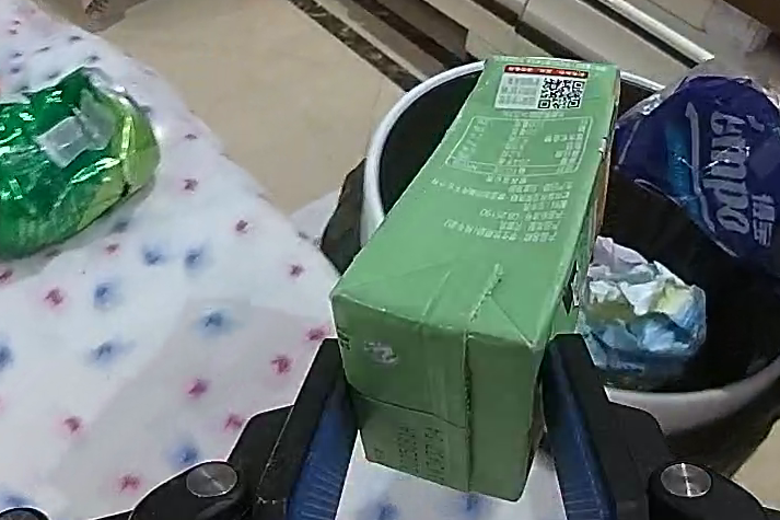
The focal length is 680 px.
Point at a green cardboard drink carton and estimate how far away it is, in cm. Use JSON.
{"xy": [451, 307], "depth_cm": 9.8}
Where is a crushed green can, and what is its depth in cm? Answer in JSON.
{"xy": [43, 163], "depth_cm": 23.1}
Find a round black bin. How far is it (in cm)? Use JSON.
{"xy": [724, 435], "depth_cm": 21.5}
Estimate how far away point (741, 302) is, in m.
0.304
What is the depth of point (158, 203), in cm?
26.1
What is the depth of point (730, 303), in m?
0.310
